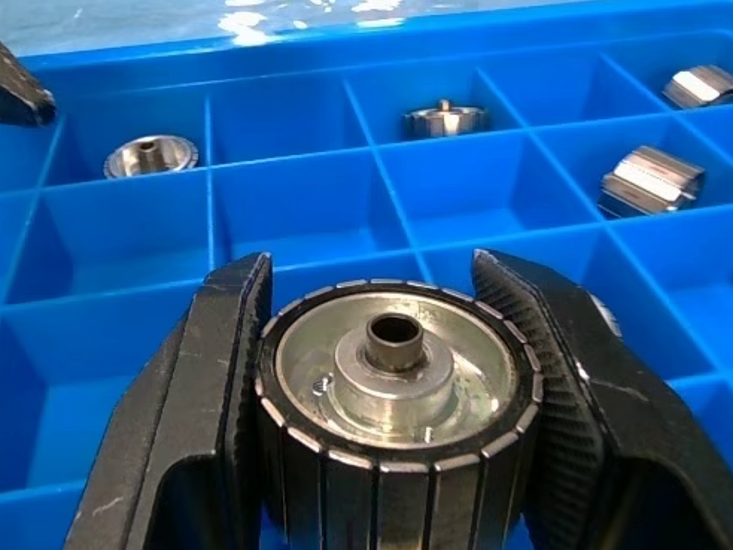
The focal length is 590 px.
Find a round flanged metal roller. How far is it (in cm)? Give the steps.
Position in the image: (398, 388)
Opposite edges: (259, 423), (534, 423)
Apparent size = 534 - 259 = 275 px
True size ≈ 3.0 cm
Depth = focal length * true size / apparent size = 590 * 3.0 / 275 = 6.4 cm
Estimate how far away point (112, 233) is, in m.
0.19
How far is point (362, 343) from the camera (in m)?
0.07
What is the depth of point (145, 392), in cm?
6.4
